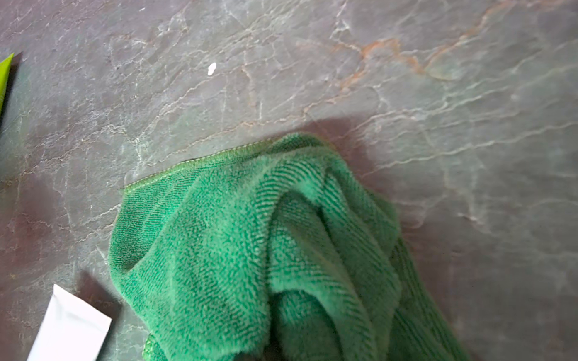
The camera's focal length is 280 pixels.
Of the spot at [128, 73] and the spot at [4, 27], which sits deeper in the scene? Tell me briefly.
The spot at [4, 27] sits farther back.

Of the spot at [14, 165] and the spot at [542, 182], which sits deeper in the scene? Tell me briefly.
The spot at [14, 165] sits farther back.

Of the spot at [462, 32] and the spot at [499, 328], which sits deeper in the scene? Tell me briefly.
The spot at [462, 32] sits farther back.

